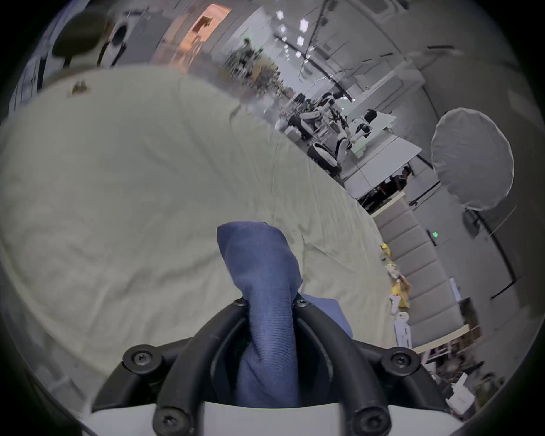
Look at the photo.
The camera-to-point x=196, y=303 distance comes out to 0.195 m.
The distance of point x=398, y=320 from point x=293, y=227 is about 0.783 m.
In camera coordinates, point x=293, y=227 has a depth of 0.447 m.
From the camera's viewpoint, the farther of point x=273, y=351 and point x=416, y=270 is point x=416, y=270.
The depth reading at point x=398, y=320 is 0.587 m.
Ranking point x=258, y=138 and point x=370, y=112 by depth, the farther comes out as point x=370, y=112.
